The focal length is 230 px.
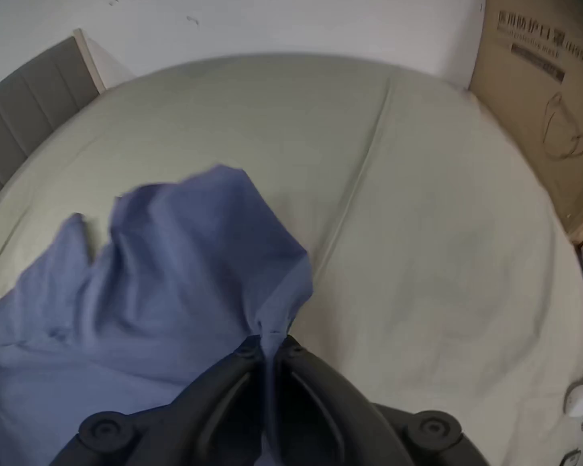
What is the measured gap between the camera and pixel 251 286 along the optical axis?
144 mm

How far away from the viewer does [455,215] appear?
18.5 centimetres

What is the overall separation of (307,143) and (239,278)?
17.0 cm

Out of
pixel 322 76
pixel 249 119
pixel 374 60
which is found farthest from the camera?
pixel 374 60

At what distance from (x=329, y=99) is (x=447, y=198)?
0.748 ft

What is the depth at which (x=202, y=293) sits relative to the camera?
0.447 feet

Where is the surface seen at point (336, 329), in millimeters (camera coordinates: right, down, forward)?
(29, 60, 133)

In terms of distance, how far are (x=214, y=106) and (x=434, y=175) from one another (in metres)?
0.328

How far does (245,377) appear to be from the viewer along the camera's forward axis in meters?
0.071

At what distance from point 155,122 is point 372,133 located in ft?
1.113

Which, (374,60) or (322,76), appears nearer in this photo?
(322,76)

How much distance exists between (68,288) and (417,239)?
1.041ft

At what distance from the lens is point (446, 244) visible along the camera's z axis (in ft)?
0.548

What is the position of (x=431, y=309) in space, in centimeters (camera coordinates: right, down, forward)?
(10.0, 5.2, 13.8)

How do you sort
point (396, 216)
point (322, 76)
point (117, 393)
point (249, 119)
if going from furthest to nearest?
1. point (322, 76)
2. point (249, 119)
3. point (396, 216)
4. point (117, 393)

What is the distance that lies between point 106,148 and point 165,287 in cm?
32.5

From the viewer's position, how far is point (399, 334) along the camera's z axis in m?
0.129

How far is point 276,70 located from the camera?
0.423 meters

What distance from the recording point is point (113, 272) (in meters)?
0.145

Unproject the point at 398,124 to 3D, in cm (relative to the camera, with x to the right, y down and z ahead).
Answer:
(15.2, -15.1, 27.5)

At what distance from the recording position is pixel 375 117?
0.927 ft

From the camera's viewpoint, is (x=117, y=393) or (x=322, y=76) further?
(x=322, y=76)

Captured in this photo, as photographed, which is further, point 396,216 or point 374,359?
point 396,216
